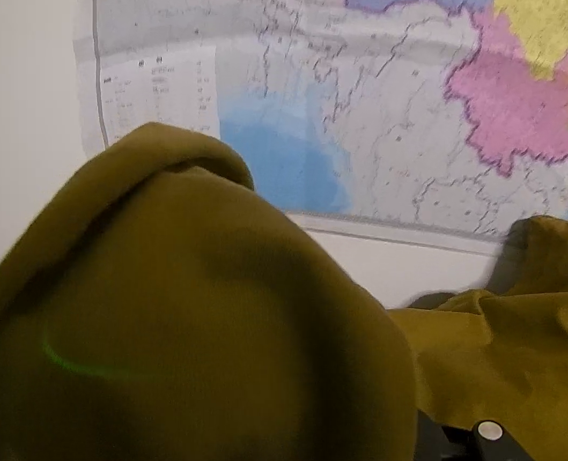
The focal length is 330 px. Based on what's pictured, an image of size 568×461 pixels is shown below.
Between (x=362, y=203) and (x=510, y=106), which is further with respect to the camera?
(x=362, y=203)

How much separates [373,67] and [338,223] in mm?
130

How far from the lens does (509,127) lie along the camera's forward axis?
7.59 inches

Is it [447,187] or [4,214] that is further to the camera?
[4,214]

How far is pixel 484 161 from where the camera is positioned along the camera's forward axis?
0.697ft

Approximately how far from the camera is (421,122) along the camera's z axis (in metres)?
0.215

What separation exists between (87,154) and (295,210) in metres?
0.237

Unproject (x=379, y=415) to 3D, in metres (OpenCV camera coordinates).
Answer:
(0.019, 0.036, 0.055)

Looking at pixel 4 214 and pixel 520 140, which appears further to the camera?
pixel 4 214

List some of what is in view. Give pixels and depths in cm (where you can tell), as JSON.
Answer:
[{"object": "olive-brown garment", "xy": [188, 366]}, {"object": "large coloured wall map", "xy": [393, 54], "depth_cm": 19.8}]

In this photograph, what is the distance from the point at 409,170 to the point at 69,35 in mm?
351

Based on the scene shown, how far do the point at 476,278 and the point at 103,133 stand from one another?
1.265ft

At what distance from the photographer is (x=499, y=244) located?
23.8cm

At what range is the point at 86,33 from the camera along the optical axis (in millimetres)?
238

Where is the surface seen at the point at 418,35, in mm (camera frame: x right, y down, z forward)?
(91, -137, 186)

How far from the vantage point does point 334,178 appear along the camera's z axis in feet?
0.838

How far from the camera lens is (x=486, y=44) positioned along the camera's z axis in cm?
17.1

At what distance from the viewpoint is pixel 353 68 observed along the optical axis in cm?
21.1
